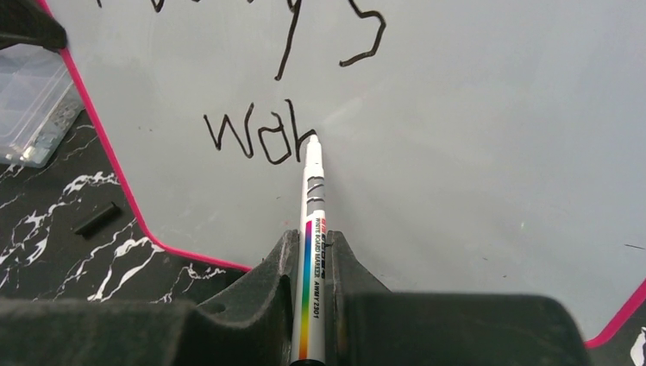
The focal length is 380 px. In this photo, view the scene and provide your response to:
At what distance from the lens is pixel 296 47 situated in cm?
17.9

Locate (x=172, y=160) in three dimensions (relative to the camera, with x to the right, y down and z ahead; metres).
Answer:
(-0.100, -0.015, 0.253)

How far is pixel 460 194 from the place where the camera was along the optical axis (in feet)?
0.650

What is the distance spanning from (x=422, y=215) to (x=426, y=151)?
43 mm

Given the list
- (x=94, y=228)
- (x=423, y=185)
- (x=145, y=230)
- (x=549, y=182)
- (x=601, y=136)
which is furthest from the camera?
(x=94, y=228)

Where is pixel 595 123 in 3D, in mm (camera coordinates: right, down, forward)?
(116, -25, 155)

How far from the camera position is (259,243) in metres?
0.280

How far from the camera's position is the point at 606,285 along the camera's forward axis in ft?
0.654

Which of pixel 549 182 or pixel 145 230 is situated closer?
pixel 549 182

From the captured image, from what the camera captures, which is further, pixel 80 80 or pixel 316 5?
pixel 80 80

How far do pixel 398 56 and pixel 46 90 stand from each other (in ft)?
1.383

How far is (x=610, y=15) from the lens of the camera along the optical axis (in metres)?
0.132

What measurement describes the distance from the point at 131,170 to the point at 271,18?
164 millimetres

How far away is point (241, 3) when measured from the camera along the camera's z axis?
174 mm

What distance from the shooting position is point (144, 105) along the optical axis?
231 millimetres

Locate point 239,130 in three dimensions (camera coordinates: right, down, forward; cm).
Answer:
(-4.9, -3.0, 22.0)

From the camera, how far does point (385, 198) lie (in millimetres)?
216

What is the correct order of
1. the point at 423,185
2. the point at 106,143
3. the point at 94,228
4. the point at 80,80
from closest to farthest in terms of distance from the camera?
the point at 423,185 < the point at 80,80 < the point at 106,143 < the point at 94,228

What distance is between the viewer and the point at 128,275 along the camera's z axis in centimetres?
33.5

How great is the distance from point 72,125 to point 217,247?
0.284m

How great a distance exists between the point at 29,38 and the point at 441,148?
23.1 centimetres

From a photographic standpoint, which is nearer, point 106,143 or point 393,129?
point 393,129

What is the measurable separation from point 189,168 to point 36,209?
24.6cm
